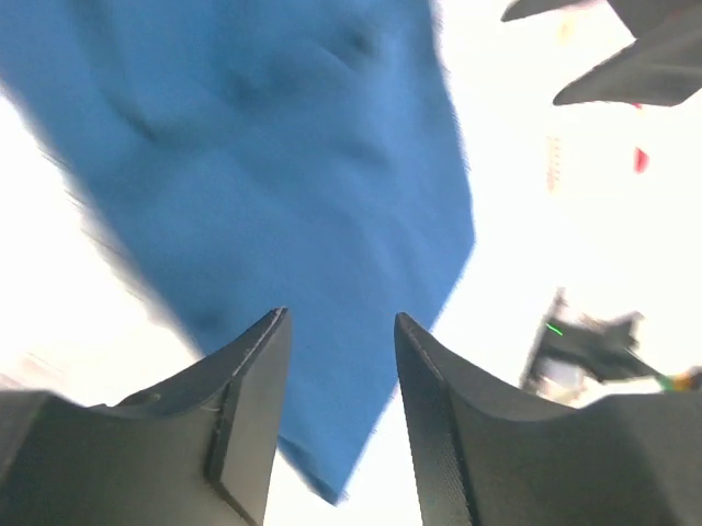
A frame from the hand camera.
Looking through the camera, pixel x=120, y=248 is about 14.0 cm away.
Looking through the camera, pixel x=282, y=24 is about 17.9 cm away.
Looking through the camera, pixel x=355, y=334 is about 25.3 cm away.
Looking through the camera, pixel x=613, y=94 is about 22.2 cm away.
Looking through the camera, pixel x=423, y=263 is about 30.9 cm away.
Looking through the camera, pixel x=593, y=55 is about 59.4 cm away.
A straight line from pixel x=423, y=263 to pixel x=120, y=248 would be 21.4 cm long.
